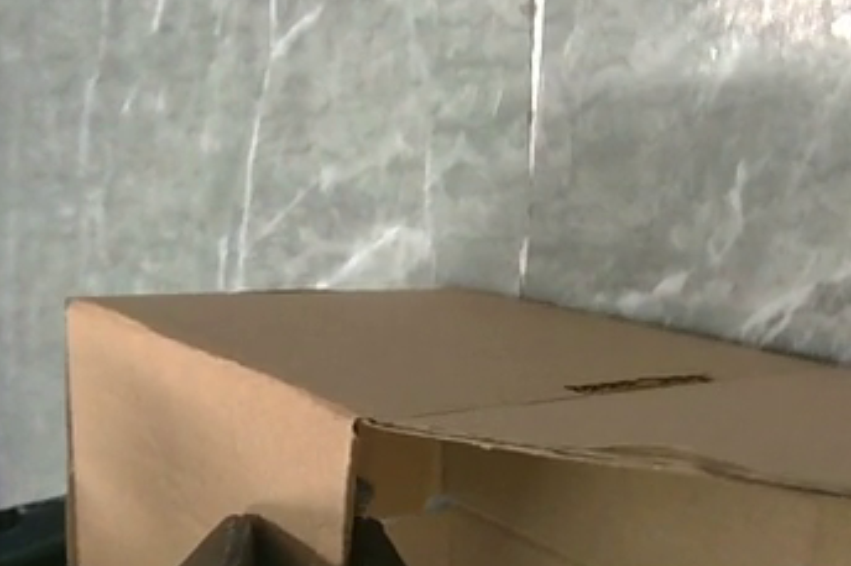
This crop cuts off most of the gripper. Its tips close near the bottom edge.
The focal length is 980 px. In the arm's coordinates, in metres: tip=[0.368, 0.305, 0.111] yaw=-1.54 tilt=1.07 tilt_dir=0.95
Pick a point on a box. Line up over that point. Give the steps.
Box: at (649, 512)
Going straight down, the gripper lands at: (695, 430)
Gap right in the picture ~ -0.011 m
Gap up in the picture ~ -0.023 m
Picture right, in the arm's axes = (cos(yaw), sin(yaw)) = (cos(-1.54), sin(-1.54)) = (0.031, -1.000)
Picture up, in the arm's axes = (-sin(yaw), cos(yaw)) = (1.000, 0.031)
Move = gap right * picture right + gap up * picture up = -0.011 * (0.031, -1.000) + (-0.023) * (1.000, 0.031) = (-0.023, 0.010) m
Target = tip + move = (0.368, 0.305) + (-0.023, 0.010) = (0.345, 0.315) m
Distance to move = sqrt((-0.023)**2 + 0.010**2) = 0.025 m
Lined up to begin with (within 0.02 m)? 0.025 >= 0.02, so no
